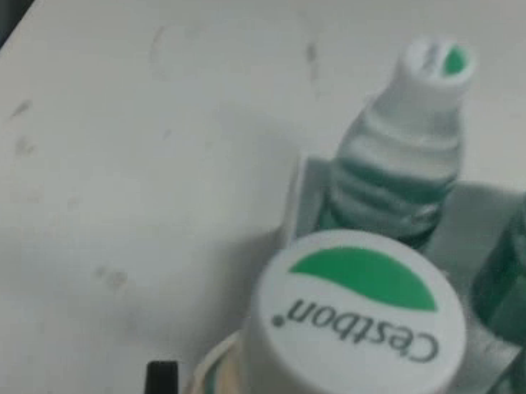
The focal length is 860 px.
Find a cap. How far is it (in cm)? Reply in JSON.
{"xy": [433, 73], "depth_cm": 37.9}
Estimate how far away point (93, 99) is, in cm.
63.3
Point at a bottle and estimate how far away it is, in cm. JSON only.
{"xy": [396, 169], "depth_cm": 41.4}
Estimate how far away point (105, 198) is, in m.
0.579
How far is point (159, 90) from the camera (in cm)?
63.9
